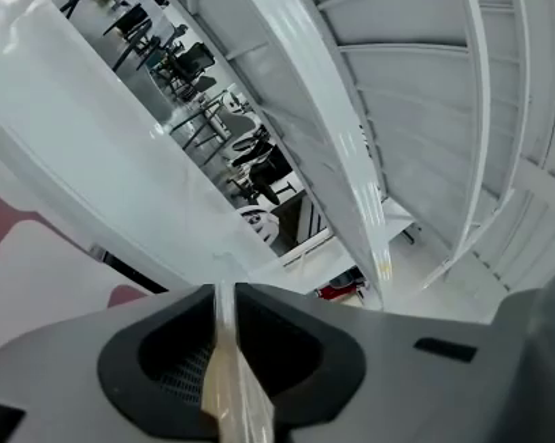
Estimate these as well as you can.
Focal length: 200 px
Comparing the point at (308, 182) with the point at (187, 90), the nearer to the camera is the point at (308, 182).
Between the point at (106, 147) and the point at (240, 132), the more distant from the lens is the point at (240, 132).
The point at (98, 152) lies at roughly 270 millimeters from the camera.
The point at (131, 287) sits 128 millimeters from the camera.
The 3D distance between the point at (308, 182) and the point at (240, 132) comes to 1356 millimeters.
